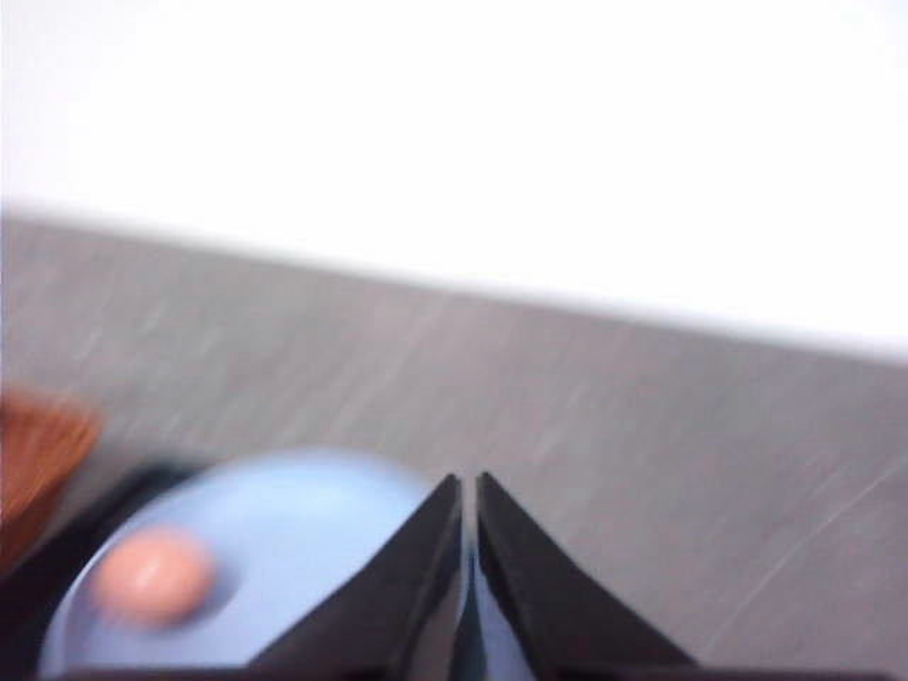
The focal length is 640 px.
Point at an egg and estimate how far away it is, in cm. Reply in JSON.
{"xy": [152, 580], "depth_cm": 31.9}
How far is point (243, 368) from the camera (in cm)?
56.9
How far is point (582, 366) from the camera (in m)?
0.617
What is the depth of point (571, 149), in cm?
65.3
